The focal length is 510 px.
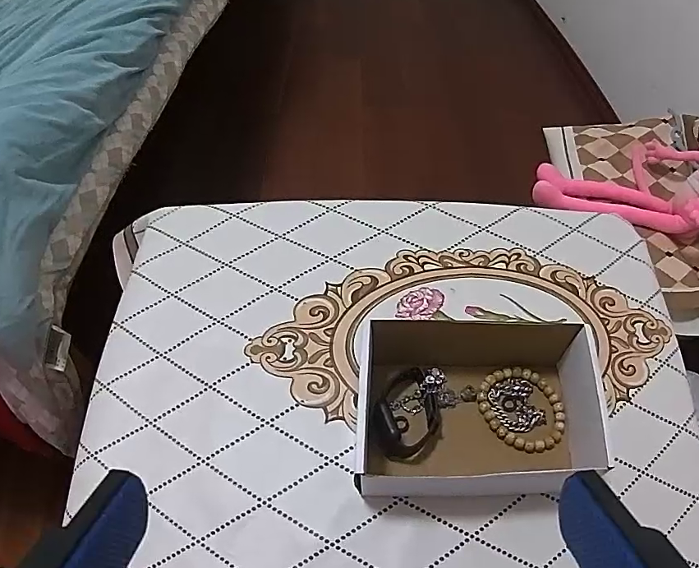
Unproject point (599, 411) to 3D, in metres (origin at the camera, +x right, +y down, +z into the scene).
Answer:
(0.182, 0.089, 0.326)

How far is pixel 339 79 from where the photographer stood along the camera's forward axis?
4.979 feet

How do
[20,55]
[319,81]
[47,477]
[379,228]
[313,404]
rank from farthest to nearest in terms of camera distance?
[319,81]
[47,477]
[20,55]
[379,228]
[313,404]

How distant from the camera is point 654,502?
34.1 centimetres

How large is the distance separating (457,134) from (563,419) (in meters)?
1.09

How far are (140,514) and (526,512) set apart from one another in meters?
0.34

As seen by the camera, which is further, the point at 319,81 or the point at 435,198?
the point at 319,81

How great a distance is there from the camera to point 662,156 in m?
0.85

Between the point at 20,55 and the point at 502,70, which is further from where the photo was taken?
the point at 502,70

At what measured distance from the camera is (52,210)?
1.659 feet

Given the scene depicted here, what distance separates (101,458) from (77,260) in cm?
31.4

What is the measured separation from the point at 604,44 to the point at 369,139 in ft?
2.62

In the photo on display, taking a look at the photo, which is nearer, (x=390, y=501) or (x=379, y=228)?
(x=390, y=501)

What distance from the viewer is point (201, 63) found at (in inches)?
64.57

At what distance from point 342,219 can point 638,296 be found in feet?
1.07

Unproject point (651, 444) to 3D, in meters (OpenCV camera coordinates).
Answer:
(0.269, 0.136, 0.372)

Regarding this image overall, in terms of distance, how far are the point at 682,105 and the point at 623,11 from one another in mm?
405

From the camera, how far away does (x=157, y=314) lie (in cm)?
47.3

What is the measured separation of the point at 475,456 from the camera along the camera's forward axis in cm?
37.9

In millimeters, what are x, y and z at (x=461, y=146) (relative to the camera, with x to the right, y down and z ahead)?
(297, -371, 1296)

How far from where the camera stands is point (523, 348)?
1.307ft

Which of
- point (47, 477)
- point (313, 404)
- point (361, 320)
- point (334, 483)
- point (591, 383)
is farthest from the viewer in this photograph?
point (47, 477)

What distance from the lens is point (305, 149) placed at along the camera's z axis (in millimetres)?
1304
